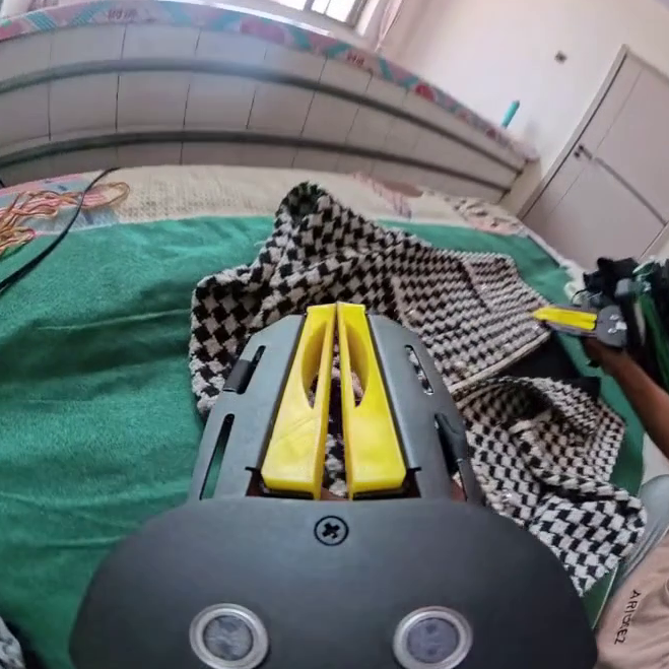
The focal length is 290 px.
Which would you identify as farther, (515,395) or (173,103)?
(173,103)

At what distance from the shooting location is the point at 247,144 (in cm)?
85.9

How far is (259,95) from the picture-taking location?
722 millimetres

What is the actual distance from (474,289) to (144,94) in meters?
1.04

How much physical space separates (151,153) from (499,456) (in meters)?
1.16

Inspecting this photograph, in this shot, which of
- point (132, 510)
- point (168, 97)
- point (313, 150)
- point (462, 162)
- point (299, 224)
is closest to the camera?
point (132, 510)

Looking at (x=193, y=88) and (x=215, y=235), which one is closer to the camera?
(x=215, y=235)

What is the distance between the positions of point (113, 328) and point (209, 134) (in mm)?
877

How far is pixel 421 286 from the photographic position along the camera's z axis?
41.1 cm

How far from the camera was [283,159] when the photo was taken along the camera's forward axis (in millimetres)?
982

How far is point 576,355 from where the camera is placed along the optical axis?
1.607 feet

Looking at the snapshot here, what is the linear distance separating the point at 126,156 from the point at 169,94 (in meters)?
0.24

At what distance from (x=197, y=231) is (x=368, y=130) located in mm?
1062

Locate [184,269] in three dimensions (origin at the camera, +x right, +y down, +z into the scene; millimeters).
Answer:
(-164, -68, 281)

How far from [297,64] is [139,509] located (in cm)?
113.4

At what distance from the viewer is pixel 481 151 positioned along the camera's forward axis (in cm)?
145.3

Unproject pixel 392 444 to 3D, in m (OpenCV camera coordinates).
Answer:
(0.015, 0.029, 0.073)

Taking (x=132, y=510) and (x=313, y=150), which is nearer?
(x=132, y=510)

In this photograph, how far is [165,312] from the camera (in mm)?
258

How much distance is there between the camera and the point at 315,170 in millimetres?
1085

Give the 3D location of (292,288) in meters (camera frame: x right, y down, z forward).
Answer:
(-0.040, -0.043, 0.269)

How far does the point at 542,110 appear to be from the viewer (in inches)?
58.03

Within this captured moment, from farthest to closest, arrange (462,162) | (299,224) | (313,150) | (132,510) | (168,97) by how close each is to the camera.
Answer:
(462,162) > (313,150) > (168,97) > (299,224) > (132,510)
